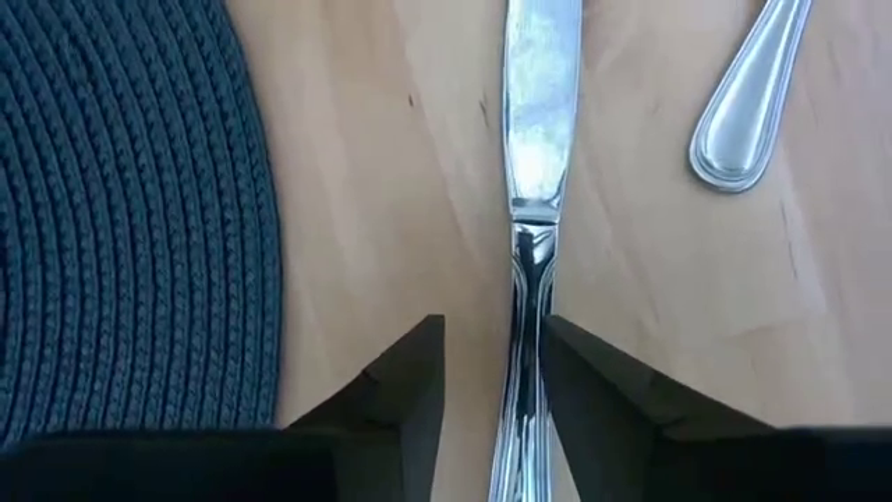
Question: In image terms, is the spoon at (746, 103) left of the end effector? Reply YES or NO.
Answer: NO

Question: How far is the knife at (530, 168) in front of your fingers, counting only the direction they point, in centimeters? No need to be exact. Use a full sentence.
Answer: The fingertips would draw level with the knife at (530, 168) after a forward move of 2 centimeters.

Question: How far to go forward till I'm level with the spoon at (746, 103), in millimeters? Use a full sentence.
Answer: Depth-wise, along the approach, the spoon at (746, 103) lies in front of the fingers by 25 millimeters.

